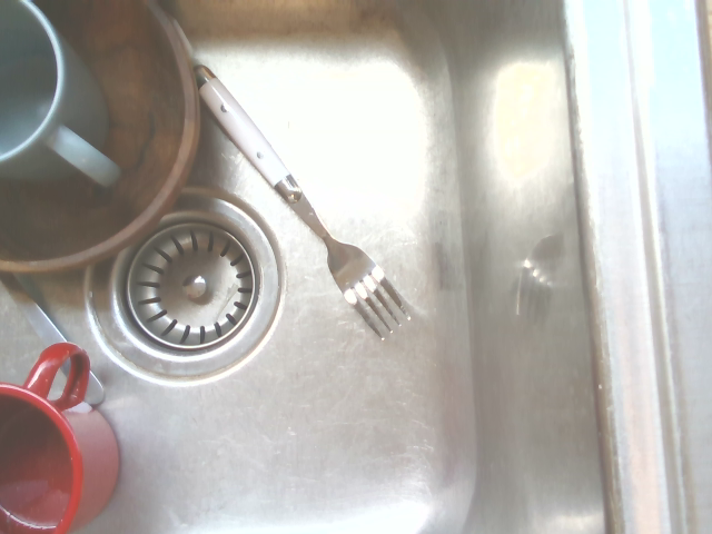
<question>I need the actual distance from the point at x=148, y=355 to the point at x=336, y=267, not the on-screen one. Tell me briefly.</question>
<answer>Straight line: 127mm.</answer>
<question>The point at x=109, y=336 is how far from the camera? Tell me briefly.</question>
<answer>417mm from the camera.</answer>
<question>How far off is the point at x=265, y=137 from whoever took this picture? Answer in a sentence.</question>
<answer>The point at x=265, y=137 sits about 422mm away.</answer>
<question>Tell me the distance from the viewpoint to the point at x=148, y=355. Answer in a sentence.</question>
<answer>It's roughly 417mm from the lens.</answer>
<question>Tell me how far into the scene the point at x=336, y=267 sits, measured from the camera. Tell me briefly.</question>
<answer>Roughly 420mm from the viewpoint.</answer>
